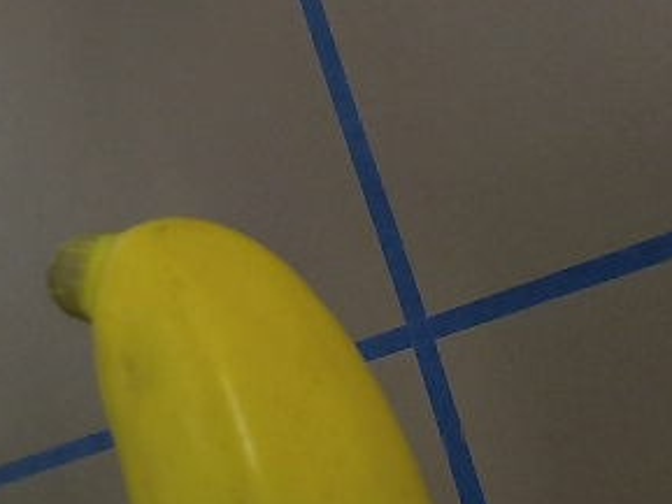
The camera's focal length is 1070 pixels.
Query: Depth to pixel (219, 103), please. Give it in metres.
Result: About 0.527 metres.
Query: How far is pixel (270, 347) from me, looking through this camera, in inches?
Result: Depth: 5.9 inches.
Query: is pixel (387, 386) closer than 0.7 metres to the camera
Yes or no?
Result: yes
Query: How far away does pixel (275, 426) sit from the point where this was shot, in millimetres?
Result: The depth is 143 millimetres.
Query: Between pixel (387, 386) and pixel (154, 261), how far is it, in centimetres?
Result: Roughly 31.7 centimetres in a straight line.
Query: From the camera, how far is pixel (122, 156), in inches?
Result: Roughly 21.6 inches from the viewpoint.
